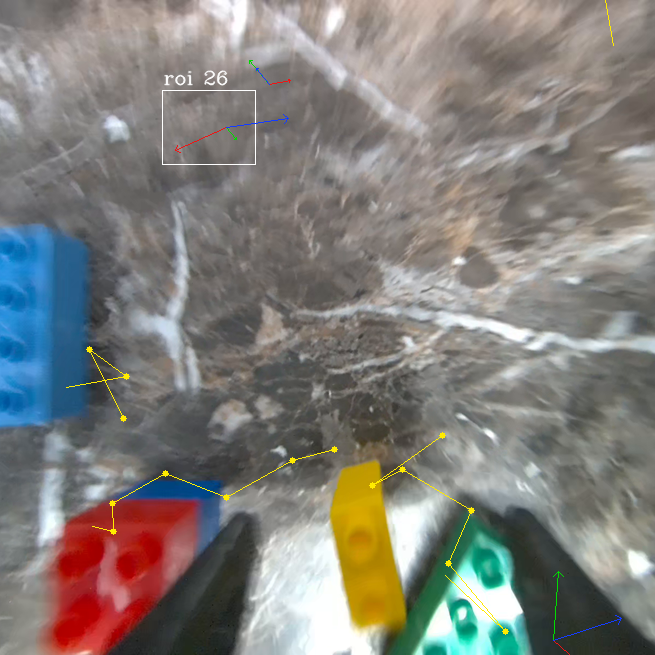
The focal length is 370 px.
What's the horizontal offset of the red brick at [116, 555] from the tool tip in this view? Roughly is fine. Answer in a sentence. Laterally, the red brick at [116, 555] lies away from the gripper tips by 0.07 m left.
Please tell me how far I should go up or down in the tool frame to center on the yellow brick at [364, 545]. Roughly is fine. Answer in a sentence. To line the gripper up with the yellow brick at [364, 545] in its own frame, it must move 0.01 m down.
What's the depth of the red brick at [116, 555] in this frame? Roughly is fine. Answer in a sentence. The distance from the camera to the red brick at [116, 555] comes out to 0.10 m.
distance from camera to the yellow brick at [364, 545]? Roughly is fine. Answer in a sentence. From the lens, the yellow brick at [364, 545] is about 0.10 m away.
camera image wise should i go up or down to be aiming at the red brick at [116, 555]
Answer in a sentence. From the wrist cam's viewpoint, getting the tool on the red brick at [116, 555] means going down.
